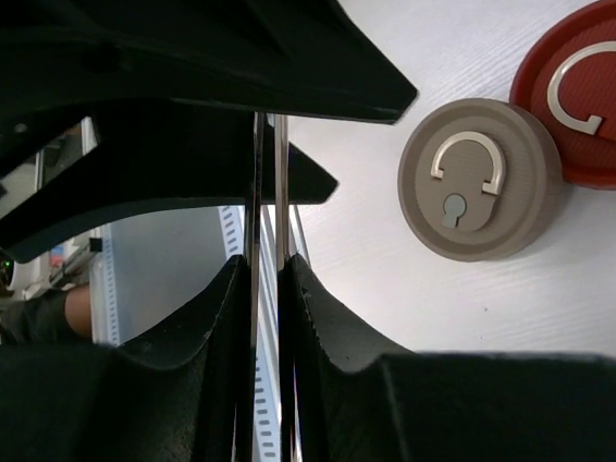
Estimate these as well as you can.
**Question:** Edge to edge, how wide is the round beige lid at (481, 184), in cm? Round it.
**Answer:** 11

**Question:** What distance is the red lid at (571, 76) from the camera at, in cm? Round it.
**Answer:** 27

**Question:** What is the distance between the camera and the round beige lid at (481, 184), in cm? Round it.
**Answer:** 29

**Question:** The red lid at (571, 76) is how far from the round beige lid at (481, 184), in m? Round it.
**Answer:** 0.08

